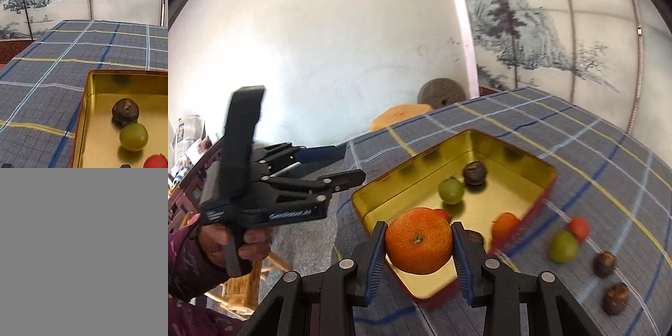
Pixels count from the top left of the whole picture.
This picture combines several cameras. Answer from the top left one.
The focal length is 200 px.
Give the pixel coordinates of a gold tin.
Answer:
(80, 155)

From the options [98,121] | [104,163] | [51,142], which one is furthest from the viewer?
[98,121]

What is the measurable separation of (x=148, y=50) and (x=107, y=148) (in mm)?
333

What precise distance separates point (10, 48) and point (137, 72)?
1540 millimetres

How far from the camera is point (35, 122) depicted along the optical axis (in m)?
0.291

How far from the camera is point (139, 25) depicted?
0.676 metres

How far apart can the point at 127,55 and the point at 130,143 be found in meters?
0.290

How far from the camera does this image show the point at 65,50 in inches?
20.13

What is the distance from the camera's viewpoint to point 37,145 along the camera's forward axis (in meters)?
0.254

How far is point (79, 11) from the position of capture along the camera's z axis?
1.273 meters

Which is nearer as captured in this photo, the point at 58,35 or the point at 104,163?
the point at 104,163

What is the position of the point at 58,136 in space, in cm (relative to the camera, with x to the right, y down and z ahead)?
(-3.6, 7.4, 26.6)

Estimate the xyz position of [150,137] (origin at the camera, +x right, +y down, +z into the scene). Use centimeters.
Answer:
(9.4, 7.2, 25.5)

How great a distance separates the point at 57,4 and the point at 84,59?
99.4 cm

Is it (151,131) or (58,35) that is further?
(58,35)

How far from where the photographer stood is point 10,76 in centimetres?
42.1

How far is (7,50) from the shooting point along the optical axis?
165.6cm

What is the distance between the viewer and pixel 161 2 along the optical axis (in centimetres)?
91.2
